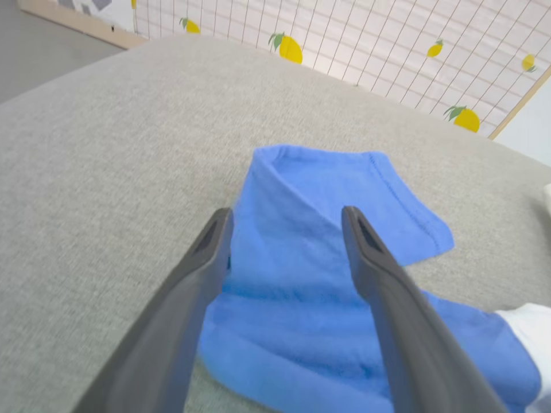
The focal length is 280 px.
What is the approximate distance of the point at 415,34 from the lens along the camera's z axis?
72.9 cm

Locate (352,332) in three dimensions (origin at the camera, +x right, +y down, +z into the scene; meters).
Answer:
(0.041, 0.067, 0.150)

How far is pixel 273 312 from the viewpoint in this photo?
0.15 m

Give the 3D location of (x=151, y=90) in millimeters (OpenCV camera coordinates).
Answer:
(-120, -113, 266)

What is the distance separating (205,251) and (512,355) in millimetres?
168

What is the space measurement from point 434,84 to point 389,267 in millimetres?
919

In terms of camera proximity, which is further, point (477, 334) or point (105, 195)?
point (105, 195)

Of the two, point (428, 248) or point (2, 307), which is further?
point (428, 248)

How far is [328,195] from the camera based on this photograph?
211mm

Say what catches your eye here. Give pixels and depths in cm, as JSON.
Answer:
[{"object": "lemon-print grid panel", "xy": [369, 46], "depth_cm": 78.1}]

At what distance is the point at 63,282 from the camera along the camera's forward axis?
0.14 meters

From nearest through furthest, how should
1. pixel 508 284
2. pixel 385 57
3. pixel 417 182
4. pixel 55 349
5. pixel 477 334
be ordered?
pixel 55 349 → pixel 477 334 → pixel 508 284 → pixel 417 182 → pixel 385 57

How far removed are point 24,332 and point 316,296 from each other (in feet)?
0.47

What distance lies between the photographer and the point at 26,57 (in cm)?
85.8

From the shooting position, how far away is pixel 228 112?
263 mm

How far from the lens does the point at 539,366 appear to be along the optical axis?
13.8 centimetres

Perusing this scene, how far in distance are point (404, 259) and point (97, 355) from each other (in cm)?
18.3

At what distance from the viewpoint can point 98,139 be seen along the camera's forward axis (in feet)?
0.69
